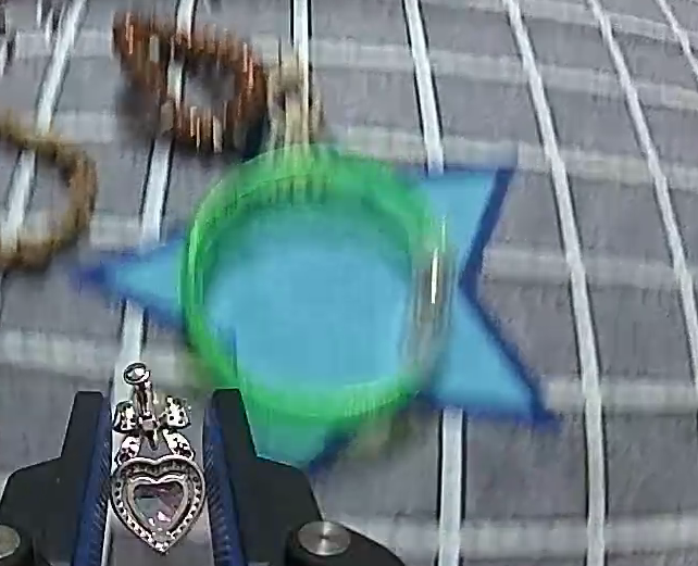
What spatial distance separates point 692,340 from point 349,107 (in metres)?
0.137

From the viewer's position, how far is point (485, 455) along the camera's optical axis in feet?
0.562

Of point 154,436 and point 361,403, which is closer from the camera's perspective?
point 154,436

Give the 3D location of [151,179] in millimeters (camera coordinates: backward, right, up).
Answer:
(-196, -59, 32)

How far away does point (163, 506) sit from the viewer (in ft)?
0.386

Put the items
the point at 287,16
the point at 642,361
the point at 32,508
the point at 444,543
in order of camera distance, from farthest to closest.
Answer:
the point at 287,16, the point at 642,361, the point at 444,543, the point at 32,508

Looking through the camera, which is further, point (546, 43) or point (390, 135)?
point (546, 43)

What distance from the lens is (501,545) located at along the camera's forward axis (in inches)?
6.34

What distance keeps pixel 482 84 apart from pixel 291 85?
0.070 m

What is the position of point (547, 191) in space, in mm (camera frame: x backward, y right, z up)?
(-213, 66, 28)

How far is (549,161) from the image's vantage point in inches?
8.59

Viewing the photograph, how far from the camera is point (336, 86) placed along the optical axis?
8.73 inches

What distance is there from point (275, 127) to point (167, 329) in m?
0.073

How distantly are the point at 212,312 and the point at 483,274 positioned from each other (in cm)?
7.9

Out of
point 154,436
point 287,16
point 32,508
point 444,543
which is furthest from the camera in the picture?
point 287,16

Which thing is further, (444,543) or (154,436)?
(444,543)

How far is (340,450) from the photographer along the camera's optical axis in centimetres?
16.7

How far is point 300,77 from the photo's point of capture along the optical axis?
21.8 cm

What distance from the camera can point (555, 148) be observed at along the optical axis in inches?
8.71

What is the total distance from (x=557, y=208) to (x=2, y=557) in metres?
0.188

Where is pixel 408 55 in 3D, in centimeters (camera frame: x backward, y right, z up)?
(-23.3, 2.4, 8.0)

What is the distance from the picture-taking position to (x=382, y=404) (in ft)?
0.550

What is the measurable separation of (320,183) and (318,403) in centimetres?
6.6
